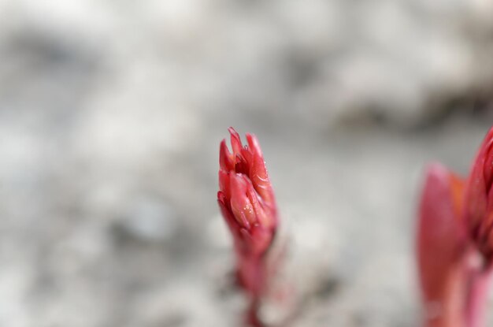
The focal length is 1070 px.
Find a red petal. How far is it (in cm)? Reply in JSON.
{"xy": [438, 233], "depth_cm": 15.6}
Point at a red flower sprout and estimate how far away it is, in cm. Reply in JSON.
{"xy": [247, 208], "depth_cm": 13.4}
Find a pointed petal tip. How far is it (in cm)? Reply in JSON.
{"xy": [225, 157], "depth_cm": 13.5}
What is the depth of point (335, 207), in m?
0.199
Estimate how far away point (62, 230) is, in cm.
19.1
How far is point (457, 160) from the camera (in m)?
0.207
